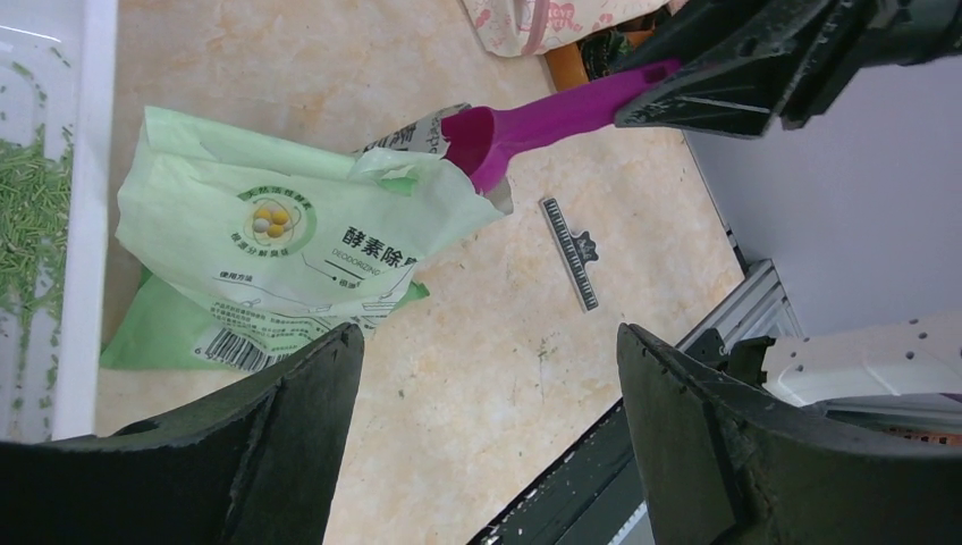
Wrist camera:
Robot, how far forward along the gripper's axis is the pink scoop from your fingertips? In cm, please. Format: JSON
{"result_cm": 17.8}
